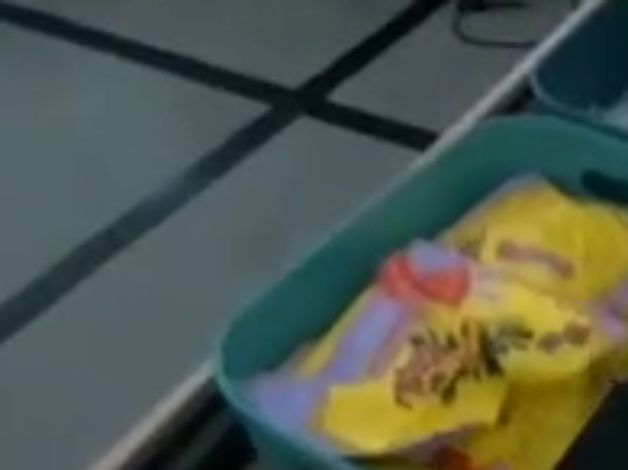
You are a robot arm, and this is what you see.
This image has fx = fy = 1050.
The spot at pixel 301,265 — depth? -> About 12 in.
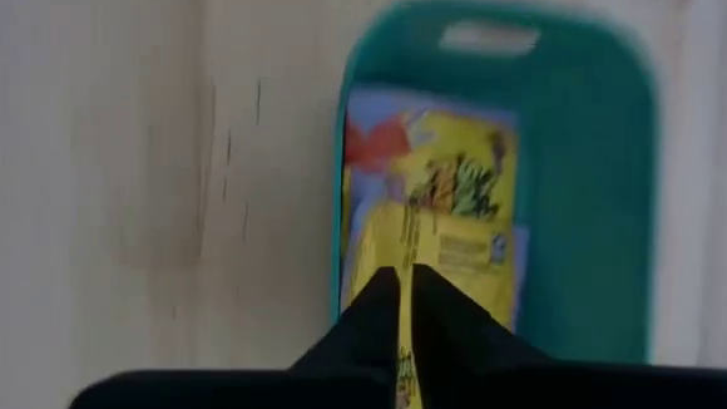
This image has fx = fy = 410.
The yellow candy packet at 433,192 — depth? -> About 6 in.
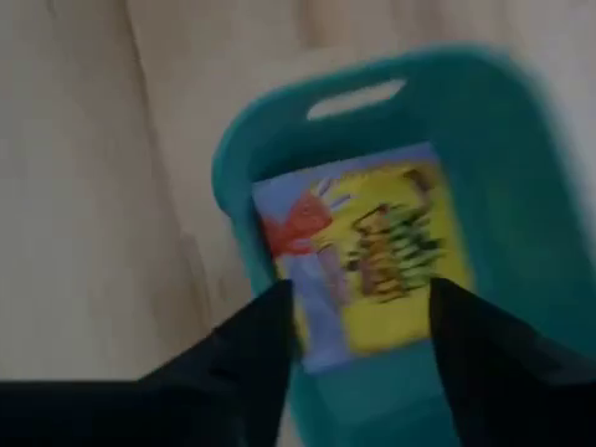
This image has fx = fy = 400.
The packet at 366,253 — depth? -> About 6 in.
